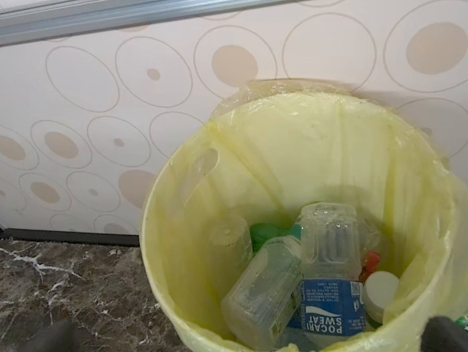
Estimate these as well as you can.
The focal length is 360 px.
Measured side to side, is the blue label near x=334, y=313 larger than 1.2 in? (Y/N)
Y
At what distance from the camera does the blue label near x=334, y=313 appear (inches)?
About 13.2 in
